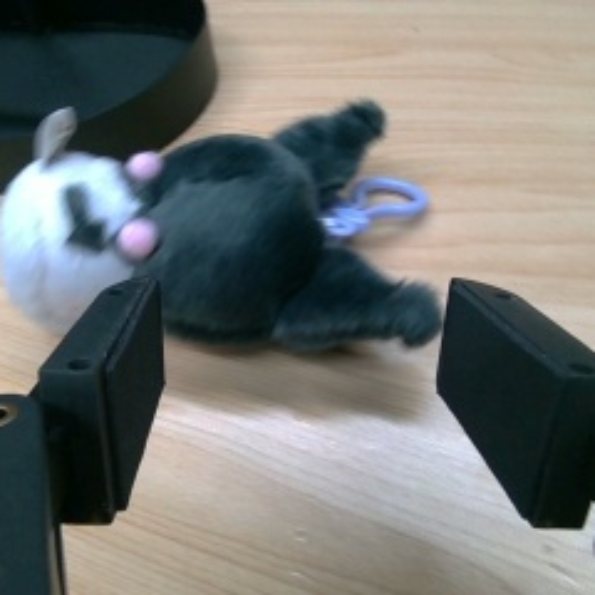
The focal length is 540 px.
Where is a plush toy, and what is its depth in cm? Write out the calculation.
Position in the image: (266, 283)
Opposite edges: (199, 141), (228, 342)
Span in the image = √((228 - 199)² + (342 - 141)²) = 203 px
True span ≈ 6.0 cm
Distance from the camera = focal length · true span / span in the image = 540 · 6.0 / 203 = 16.0 cm
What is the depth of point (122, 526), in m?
0.144
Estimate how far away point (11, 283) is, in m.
0.159
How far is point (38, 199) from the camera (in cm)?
15.3
